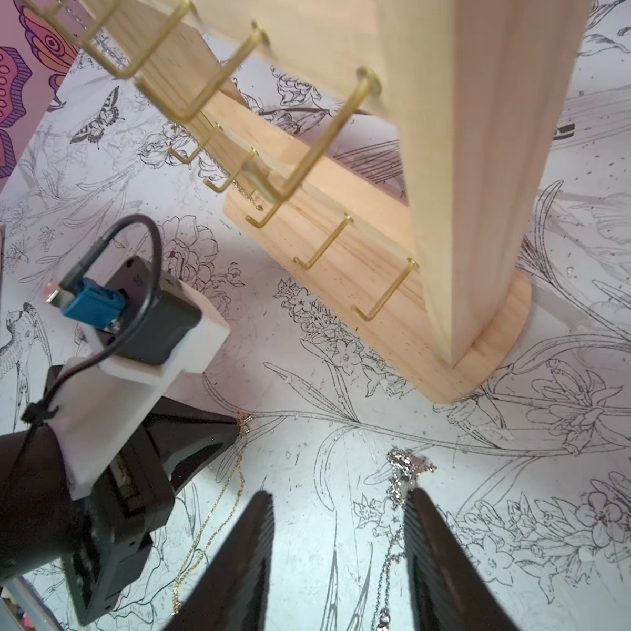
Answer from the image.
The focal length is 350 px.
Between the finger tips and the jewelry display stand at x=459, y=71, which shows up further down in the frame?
The finger tips.
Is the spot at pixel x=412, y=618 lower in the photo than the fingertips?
Yes.
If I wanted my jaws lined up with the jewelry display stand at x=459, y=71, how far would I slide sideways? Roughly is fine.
0.02 metres to the right.
